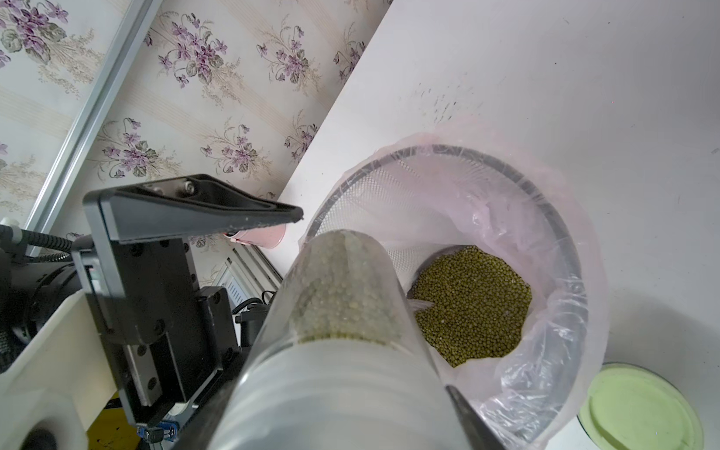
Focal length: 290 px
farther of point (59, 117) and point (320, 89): point (320, 89)
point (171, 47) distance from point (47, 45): 165 mm
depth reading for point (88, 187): 497 mm
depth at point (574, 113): 464 mm
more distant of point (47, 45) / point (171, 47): point (171, 47)
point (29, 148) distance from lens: 421 mm
